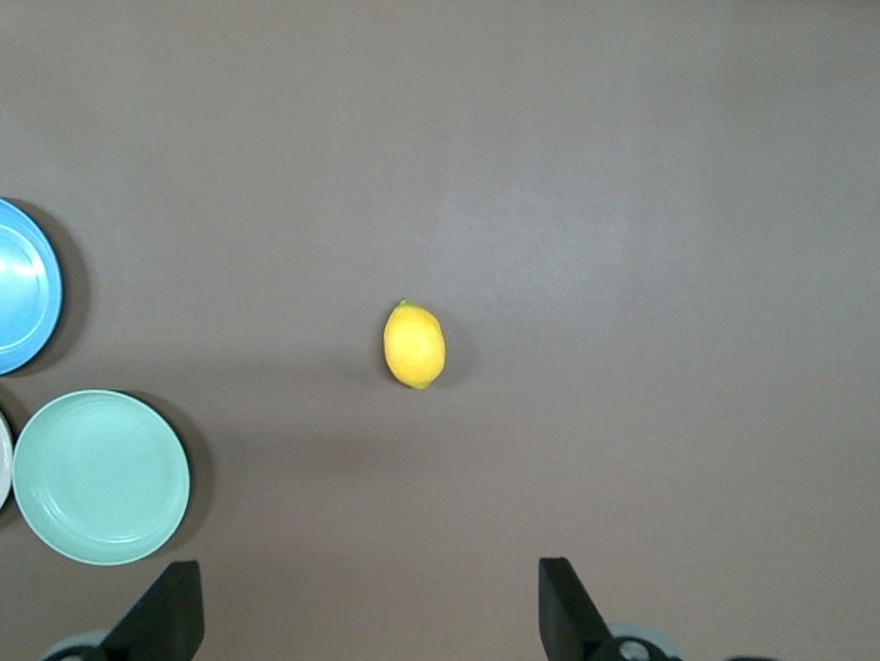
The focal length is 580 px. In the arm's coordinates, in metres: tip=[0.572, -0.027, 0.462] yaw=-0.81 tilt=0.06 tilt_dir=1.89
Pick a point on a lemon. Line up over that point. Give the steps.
Lemon: pixel (414, 341)
Where the gripper would land: (418, 380)
Gap right in the picture ≈ -0.003 m
Gap up in the picture ≈ 0.040 m
Picture right, in the arm's axes = (cos(yaw), sin(yaw)) = (cos(-0.81), sin(-0.81)) = (0.689, -0.724)
Picture up, in the arm's axes = (-sin(yaw), cos(yaw)) = (0.724, 0.689)
Move = gap right × picture right + gap up × picture up = -0.003 × (0.689, -0.724) + 0.040 × (0.724, 0.689) = (0.027, 0.030) m
Target = tip + move = (0.572, -0.027) + (0.027, 0.030) = (0.599, 0.003) m
Length of the move = √(0.027² + 0.030²) = 0.040 m
Lined up to begin with (within 0.02 m)? 0.040 ≥ 0.02, so no
